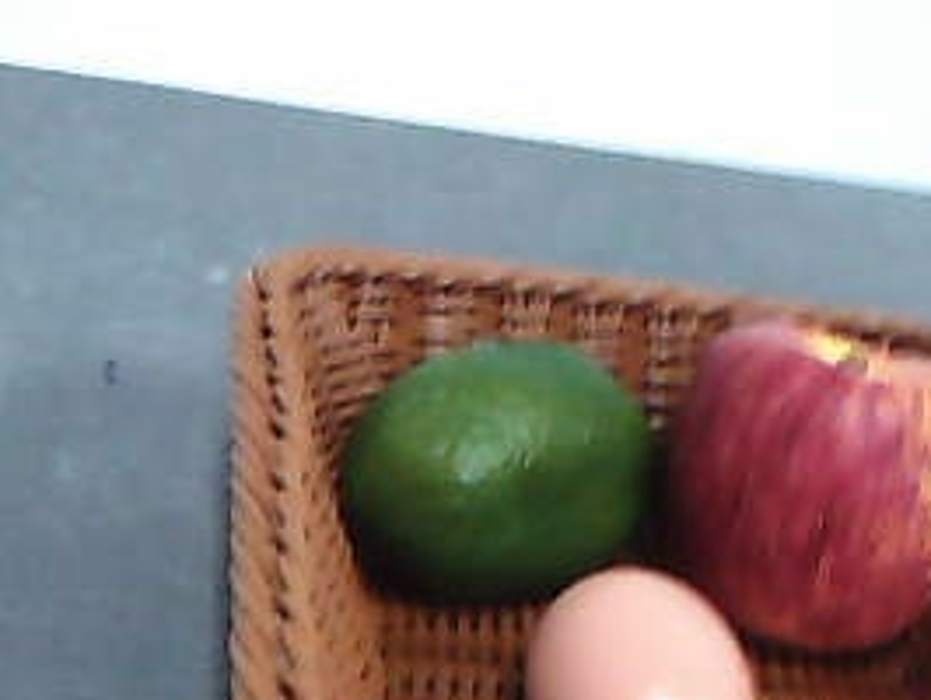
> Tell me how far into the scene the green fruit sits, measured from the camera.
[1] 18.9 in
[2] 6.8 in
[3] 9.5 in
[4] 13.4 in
[4] 13.4 in
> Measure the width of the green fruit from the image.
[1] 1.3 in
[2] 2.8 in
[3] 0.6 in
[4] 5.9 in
[2] 2.8 in
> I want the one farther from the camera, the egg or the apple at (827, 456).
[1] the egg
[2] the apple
[2] the apple
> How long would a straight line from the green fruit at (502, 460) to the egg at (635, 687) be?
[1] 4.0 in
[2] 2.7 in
[2] 2.7 in
